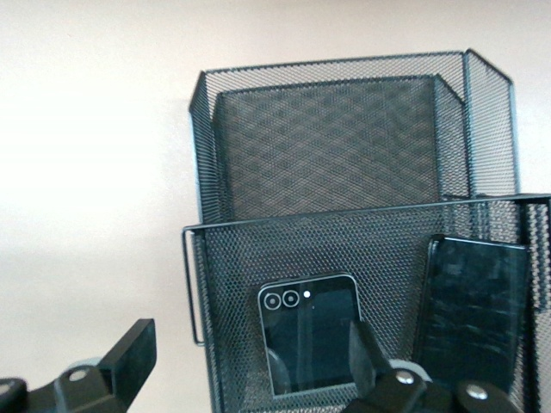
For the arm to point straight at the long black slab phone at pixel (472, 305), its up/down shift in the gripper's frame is 0.020 metres down.
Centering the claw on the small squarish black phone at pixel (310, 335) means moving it 0.036 metres right and 0.044 metres down.
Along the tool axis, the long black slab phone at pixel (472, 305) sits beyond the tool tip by 0.073 metres.
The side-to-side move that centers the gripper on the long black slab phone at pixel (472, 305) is 0.153 metres right.
